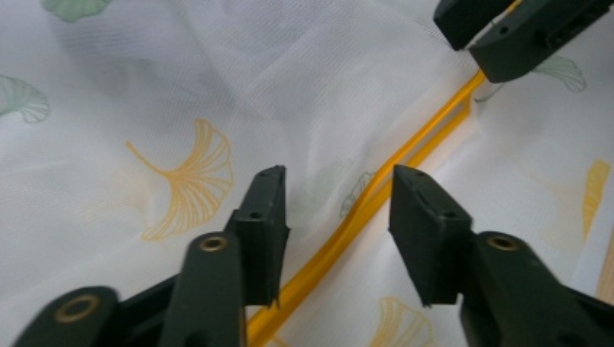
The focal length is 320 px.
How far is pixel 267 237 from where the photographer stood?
72 millimetres

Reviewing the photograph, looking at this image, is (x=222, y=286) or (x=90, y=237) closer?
(x=222, y=286)

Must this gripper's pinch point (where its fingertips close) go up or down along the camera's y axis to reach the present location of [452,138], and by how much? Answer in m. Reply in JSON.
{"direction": "up", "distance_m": 0.026}

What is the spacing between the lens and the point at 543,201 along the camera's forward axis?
0.14 metres

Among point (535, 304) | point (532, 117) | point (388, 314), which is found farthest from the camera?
point (532, 117)

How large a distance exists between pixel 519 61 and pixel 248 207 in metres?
0.11

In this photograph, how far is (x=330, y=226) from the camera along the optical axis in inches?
4.78

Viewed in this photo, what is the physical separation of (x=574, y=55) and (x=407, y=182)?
0.18 m

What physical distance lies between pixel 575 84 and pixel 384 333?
17.3 centimetres

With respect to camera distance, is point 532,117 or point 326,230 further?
point 532,117

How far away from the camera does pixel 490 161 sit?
0.15 metres

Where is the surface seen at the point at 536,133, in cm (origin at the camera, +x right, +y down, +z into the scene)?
(11.7, -2.0, 15.9)

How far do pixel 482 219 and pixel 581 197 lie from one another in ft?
0.16

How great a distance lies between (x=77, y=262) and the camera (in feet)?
0.42

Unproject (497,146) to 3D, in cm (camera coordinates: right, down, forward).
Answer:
(9.5, -1.4, 15.7)

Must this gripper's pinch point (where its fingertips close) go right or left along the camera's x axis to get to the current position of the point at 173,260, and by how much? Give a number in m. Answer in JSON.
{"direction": "left", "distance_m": 0.063}

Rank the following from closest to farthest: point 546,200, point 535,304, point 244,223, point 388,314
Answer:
point 535,304, point 244,223, point 388,314, point 546,200

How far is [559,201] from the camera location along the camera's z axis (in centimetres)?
13.9

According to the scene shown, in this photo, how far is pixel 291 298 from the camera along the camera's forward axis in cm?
12.3

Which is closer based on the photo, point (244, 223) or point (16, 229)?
point (244, 223)

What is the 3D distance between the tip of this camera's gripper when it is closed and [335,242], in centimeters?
1.9

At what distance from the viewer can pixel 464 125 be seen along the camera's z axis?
0.534 feet

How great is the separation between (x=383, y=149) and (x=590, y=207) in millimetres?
93

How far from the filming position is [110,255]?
0.14 meters

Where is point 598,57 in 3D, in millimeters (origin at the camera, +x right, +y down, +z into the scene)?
(171, -69, 183)

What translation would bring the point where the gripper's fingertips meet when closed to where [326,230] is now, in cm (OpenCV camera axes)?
(-0.2, 1.4, 0.7)
